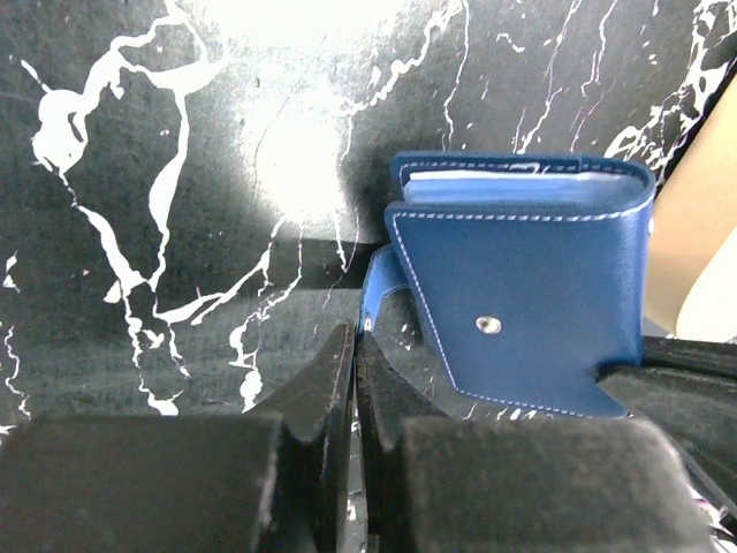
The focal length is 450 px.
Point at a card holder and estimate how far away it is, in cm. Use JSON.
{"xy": [525, 285], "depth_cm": 13.7}
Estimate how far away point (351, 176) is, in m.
0.154
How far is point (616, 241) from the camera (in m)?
0.112
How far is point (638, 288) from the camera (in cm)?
12.4
